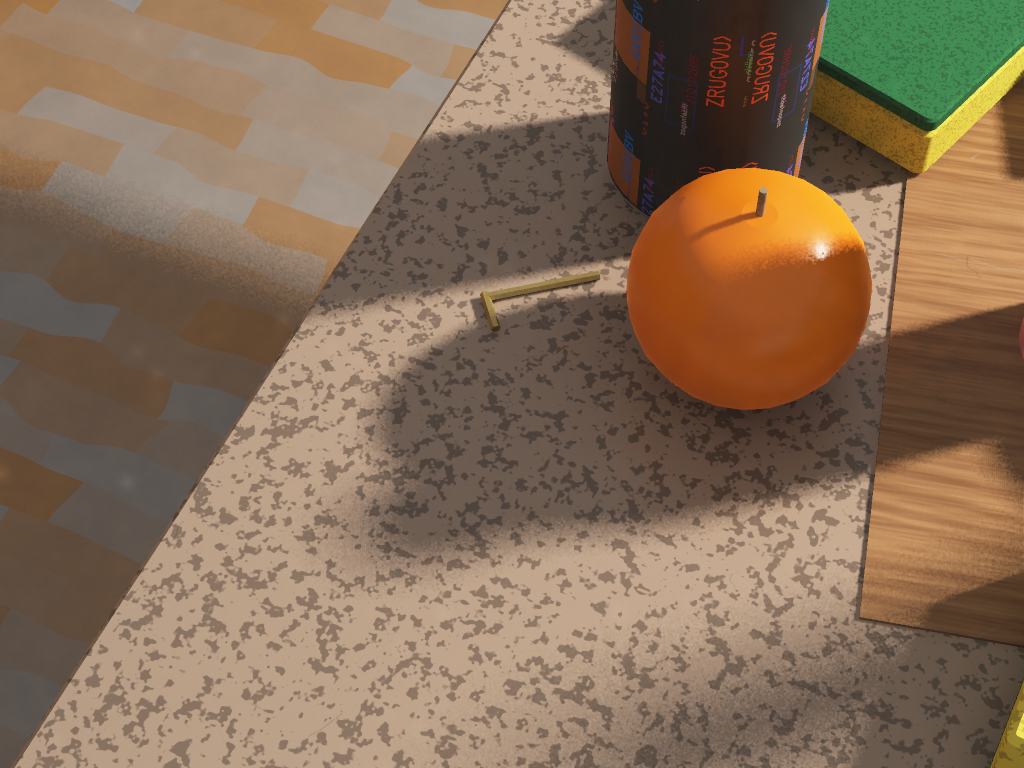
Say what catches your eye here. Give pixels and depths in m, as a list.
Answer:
- hex key (528, 290): 0.620 m

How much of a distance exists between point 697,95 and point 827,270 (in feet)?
0.243

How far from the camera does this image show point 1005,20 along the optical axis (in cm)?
65.8

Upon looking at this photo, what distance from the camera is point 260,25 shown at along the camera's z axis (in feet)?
5.801

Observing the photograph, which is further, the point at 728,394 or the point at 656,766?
the point at 728,394

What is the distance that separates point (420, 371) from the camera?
60.3 centimetres

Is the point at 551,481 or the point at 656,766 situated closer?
the point at 656,766

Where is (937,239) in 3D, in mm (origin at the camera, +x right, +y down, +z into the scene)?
(142, -48, 635)

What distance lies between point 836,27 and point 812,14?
3.55 inches

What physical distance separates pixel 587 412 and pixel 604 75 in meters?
0.150

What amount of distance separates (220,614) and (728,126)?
0.216 meters

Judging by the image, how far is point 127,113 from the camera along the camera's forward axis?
1.700 m

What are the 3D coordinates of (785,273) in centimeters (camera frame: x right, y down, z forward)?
(7.8, -3.2, 54.4)

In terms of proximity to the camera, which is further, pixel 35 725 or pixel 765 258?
pixel 35 725

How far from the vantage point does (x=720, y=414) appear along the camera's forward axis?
59.3 cm

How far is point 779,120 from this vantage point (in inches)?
23.55

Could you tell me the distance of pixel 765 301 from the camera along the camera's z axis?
543 millimetres

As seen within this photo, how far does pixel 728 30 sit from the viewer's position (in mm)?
560
